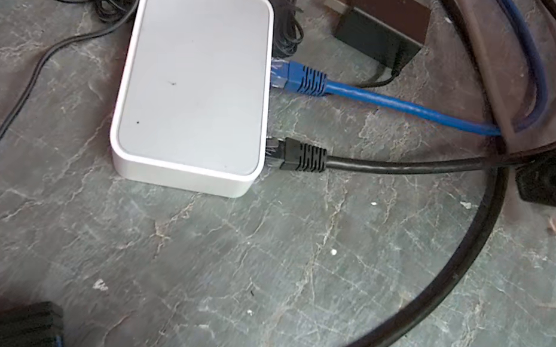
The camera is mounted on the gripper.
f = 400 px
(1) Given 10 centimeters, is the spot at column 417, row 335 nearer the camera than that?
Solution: no
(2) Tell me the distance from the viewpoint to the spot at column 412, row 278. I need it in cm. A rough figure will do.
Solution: ~22 centimeters
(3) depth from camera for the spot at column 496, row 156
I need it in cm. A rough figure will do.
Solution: ~27 centimeters
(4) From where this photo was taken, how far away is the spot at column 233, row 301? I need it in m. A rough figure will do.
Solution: ~0.18 meters
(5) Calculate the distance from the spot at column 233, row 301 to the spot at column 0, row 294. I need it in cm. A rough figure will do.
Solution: ~10 centimeters
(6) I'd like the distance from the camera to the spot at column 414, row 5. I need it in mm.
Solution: ~269 millimeters
